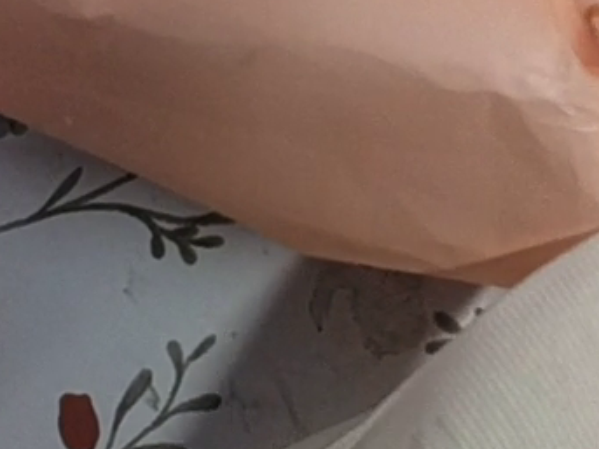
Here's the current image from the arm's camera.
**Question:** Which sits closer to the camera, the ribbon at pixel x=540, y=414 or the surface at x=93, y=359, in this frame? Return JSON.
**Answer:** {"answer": "ribbon at pixel x=540, y=414"}

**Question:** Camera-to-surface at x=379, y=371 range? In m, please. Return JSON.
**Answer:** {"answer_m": 0.108}

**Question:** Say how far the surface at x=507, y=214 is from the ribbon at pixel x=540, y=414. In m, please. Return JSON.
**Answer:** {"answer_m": 0.030}

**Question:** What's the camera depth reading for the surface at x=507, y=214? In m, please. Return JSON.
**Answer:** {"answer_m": 0.081}

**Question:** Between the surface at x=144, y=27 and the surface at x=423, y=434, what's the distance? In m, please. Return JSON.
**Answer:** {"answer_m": 0.063}

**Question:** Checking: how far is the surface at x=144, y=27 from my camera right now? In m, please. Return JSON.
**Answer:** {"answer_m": 0.078}

